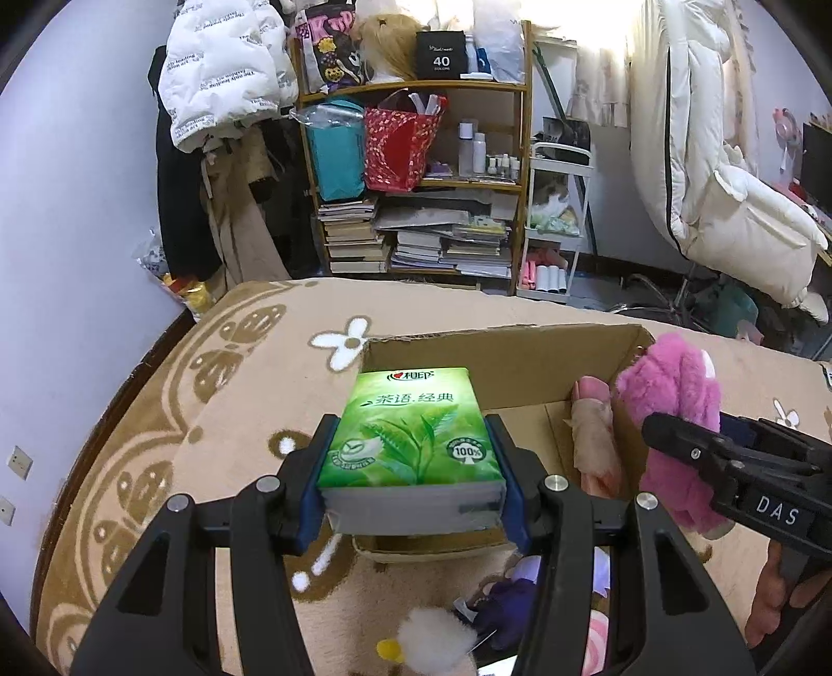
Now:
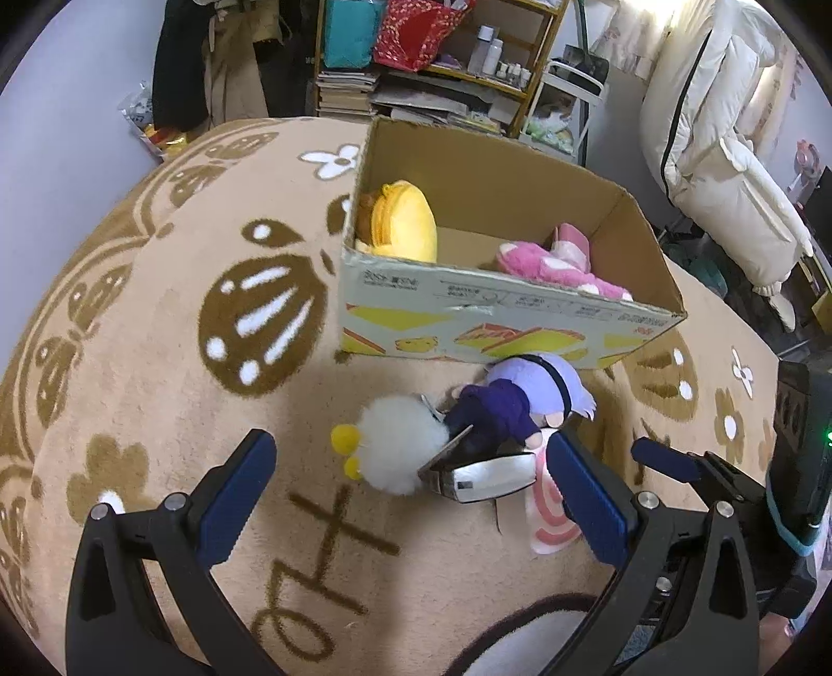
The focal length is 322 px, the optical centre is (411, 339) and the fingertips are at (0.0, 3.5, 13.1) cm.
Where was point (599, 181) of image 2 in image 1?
[610, 329]
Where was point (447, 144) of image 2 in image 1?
[445, 348]
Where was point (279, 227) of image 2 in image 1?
[302, 439]
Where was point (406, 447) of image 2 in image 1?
[439, 652]
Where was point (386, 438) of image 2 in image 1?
[421, 649]
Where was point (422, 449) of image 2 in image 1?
[451, 656]
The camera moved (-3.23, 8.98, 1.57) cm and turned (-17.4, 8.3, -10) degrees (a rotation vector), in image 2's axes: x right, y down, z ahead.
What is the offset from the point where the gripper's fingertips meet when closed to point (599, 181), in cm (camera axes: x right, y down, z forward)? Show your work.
In image 1: (610, 329)
Lens distortion: too large to triangulate
Depth ≈ 23.2 cm
Right of the camera ≈ 17.2 cm
Down from the camera ≈ -14.5 cm
Offset = (right, down, depth) − fingertips = (17.2, -14.5, 23.2) − (0.0, 3.5, 13.1) = (17.2, -18.0, 10.1) cm
Would closing now pinch that exact spot? no
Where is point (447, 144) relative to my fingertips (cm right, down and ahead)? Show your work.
In image 1: (445, 348)
Lens distortion: too large to triangulate
Depth ≈ 21.7 cm
Right of the camera ≈ 2.8 cm
Down from the camera ≈ -15.2 cm
Offset = (right, down, depth) − fingertips = (2.8, -15.2, 21.7) − (0.0, 3.5, 13.1) = (2.8, -18.7, 8.6) cm
Would closing now pinch that exact spot? no
